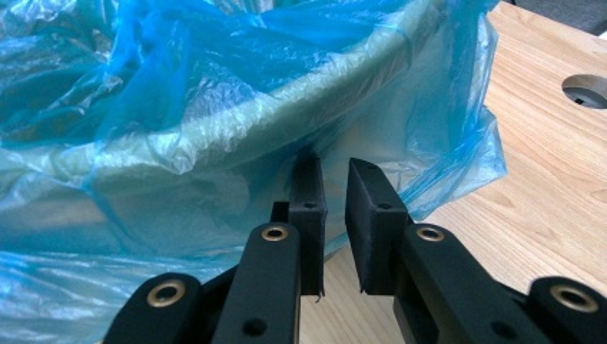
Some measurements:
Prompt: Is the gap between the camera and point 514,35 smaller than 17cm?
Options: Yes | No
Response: No

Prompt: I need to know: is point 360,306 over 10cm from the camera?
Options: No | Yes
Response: Yes

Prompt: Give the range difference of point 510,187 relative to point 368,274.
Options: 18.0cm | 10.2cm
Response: 18.0cm

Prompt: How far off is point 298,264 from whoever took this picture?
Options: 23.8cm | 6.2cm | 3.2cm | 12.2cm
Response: 6.2cm

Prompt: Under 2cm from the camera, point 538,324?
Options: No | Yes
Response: No

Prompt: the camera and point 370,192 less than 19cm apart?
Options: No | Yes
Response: Yes

